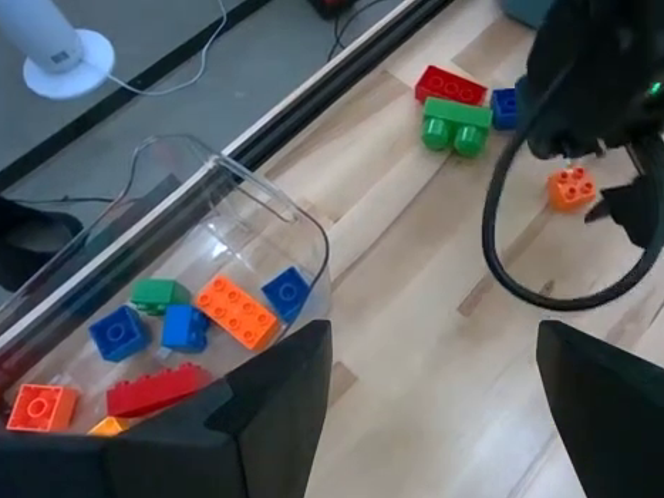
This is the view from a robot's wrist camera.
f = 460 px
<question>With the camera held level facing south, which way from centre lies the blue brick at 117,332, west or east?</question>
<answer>east</answer>
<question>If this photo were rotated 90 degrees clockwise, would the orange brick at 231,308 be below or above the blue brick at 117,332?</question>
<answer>below</answer>
